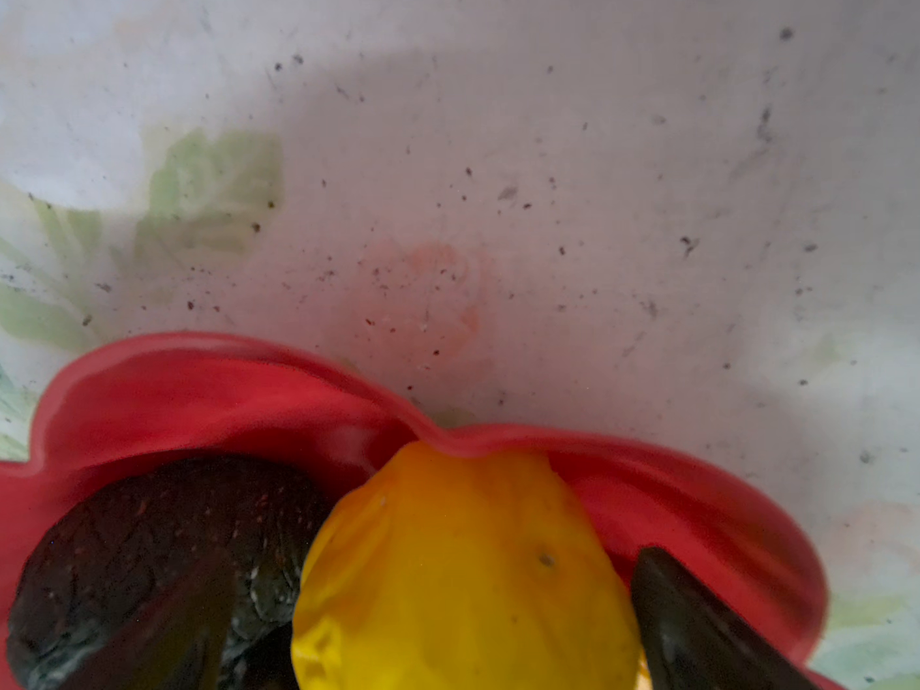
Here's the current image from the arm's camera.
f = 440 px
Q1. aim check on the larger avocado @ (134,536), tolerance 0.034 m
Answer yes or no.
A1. No.

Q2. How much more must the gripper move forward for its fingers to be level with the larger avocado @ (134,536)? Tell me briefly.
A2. About 0.013 m.

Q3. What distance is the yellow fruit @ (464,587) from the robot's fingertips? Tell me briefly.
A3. Around 0.014 m, I'd say.

